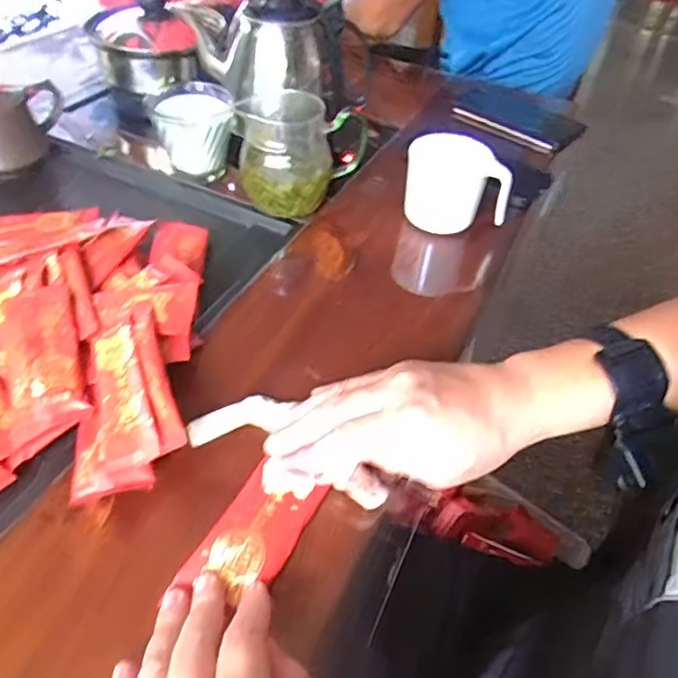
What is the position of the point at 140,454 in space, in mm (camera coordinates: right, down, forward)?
(-119, 69, 341)

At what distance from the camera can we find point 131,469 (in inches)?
13.26

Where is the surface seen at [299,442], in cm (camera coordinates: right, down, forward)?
(-2.4, 6.4, 35.2)

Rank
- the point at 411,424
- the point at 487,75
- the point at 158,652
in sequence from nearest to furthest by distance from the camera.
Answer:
the point at 158,652 < the point at 411,424 < the point at 487,75

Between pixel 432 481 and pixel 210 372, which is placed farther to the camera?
pixel 210 372

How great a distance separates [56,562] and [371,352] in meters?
0.25

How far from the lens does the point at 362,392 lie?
1.156 feet

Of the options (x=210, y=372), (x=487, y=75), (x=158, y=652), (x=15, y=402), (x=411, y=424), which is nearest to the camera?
(x=158, y=652)

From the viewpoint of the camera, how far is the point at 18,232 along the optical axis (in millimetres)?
526

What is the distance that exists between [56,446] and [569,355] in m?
0.33

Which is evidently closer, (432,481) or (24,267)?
(432,481)

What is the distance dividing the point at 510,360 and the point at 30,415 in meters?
0.31

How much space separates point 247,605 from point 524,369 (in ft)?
0.69

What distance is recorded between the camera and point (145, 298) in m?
0.43

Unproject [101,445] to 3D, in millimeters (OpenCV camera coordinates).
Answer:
(-146, 65, 347)

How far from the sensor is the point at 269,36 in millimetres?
606

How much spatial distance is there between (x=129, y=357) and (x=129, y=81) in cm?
44.7

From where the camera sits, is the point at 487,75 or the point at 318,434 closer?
the point at 318,434

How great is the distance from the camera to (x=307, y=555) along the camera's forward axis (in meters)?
0.32

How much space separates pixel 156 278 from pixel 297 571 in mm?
256

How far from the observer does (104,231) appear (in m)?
0.50

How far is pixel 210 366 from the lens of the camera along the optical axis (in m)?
0.43

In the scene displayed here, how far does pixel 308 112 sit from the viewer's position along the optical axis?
562mm
